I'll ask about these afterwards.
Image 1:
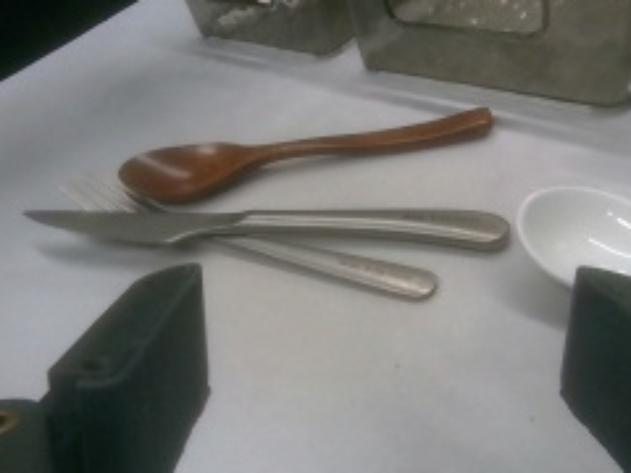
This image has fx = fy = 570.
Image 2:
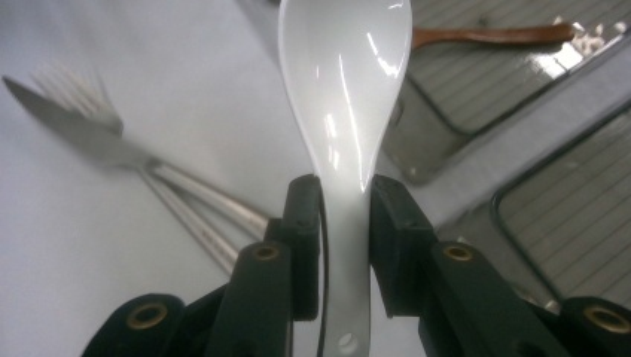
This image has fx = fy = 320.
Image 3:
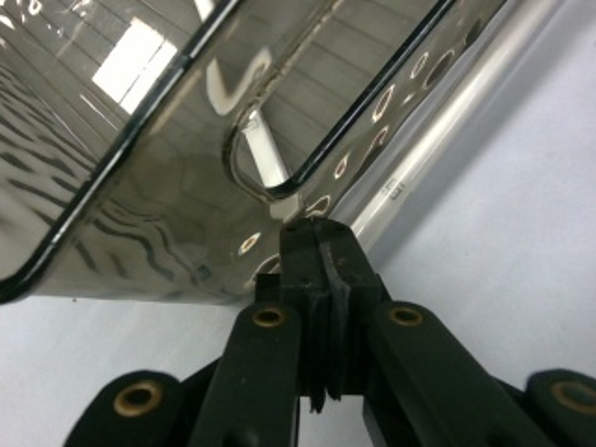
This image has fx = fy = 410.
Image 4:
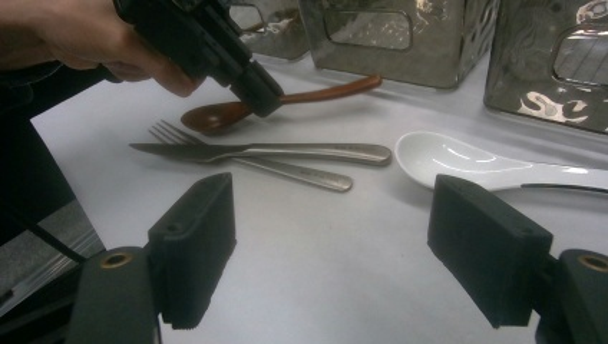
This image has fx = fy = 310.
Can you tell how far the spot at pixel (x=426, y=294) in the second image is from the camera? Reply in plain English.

About 7.0 cm.

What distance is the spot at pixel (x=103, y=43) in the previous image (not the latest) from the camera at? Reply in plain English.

Somewhere near 16.9 cm.

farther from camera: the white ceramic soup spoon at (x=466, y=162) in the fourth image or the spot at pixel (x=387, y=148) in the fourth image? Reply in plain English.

The spot at pixel (x=387, y=148) in the fourth image is deeper.

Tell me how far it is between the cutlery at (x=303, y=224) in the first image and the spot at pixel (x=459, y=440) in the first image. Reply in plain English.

11.0 cm

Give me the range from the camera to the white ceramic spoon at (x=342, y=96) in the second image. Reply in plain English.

Somewhere near 8.5 cm.

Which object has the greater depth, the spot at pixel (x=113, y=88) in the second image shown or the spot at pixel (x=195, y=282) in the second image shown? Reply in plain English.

That would be the spot at pixel (x=113, y=88) in the second image shown.

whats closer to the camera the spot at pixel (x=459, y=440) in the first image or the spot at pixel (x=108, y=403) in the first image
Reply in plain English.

Looks like the spot at pixel (x=108, y=403) in the first image.

